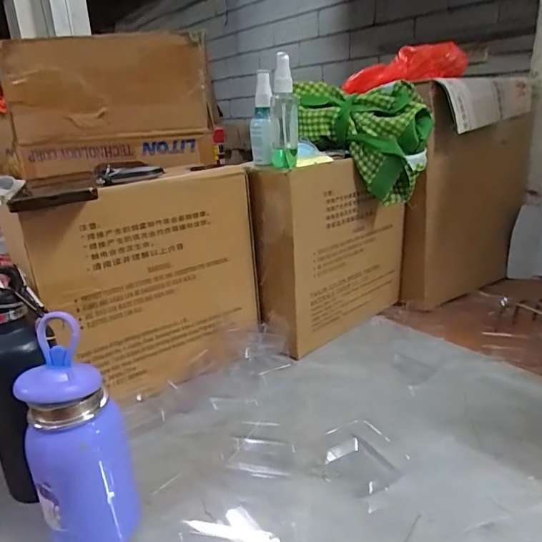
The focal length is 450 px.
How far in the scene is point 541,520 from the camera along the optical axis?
0.391m

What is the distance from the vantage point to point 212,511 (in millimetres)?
417

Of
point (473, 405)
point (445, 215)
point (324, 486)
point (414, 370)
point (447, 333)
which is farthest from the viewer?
point (445, 215)

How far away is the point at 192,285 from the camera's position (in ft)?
2.002

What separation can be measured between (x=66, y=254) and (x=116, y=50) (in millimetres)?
401

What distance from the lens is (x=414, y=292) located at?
0.807 m

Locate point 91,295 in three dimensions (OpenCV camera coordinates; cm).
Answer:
(-20.9, 2.9, 52.8)

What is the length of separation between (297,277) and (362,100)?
280 mm

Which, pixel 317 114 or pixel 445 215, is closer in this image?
pixel 317 114

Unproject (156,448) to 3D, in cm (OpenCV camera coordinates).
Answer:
(-13.0, 20.1, 51.3)

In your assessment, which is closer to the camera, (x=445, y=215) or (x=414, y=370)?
(x=414, y=370)

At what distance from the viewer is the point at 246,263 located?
65.5 centimetres

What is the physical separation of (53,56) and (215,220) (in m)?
0.417

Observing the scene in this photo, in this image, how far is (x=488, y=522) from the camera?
1.289ft

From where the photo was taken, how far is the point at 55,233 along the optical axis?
495 millimetres

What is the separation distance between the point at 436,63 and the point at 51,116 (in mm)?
638

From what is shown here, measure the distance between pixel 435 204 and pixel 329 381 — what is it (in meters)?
0.377

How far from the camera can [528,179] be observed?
946 millimetres

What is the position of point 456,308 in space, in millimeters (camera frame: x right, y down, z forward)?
(332, 67, 814)

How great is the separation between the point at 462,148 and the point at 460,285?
25.6cm

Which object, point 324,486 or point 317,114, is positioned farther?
point 317,114

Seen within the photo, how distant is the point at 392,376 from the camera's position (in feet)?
2.019

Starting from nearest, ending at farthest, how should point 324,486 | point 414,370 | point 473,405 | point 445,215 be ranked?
point 324,486 < point 473,405 < point 414,370 < point 445,215
